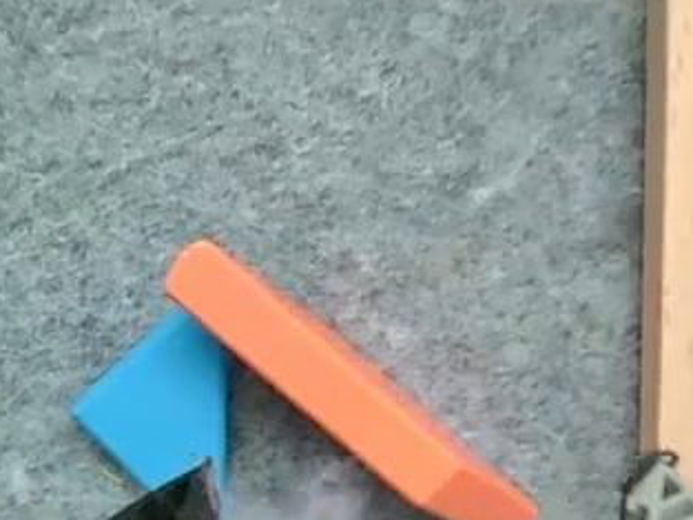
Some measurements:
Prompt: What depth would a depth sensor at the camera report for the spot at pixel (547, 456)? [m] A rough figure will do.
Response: Depth: 0.16 m.

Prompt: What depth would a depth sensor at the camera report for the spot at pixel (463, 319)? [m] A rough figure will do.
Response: Depth: 0.16 m.

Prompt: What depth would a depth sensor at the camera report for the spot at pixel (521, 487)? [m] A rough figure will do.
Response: Depth: 0.16 m.

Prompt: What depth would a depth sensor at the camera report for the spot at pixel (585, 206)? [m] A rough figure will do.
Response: Depth: 0.16 m.

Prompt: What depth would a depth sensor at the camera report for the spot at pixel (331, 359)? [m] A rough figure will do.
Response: Depth: 0.14 m.

